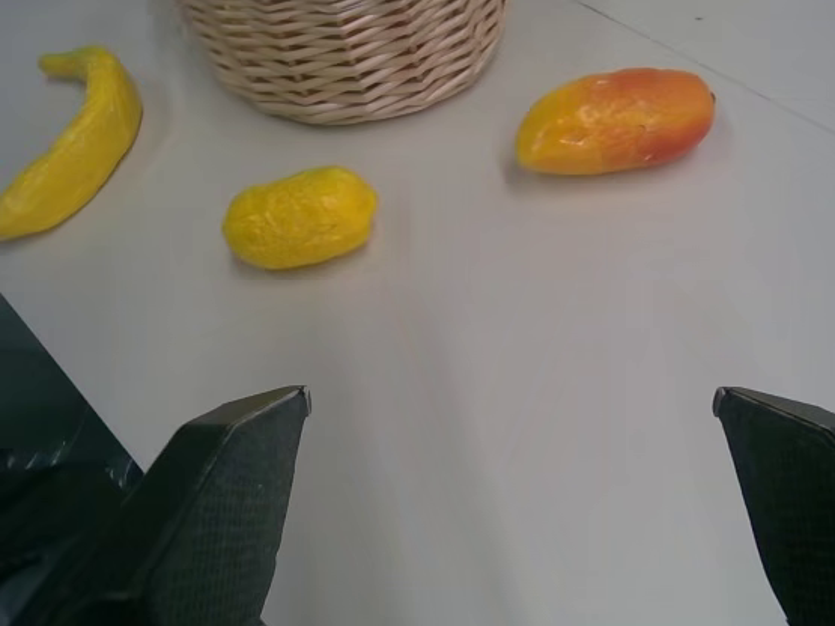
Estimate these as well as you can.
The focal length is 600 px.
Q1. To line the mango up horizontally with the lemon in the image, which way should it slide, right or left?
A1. left

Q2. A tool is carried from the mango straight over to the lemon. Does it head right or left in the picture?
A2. left

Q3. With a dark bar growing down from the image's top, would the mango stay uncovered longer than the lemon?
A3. no

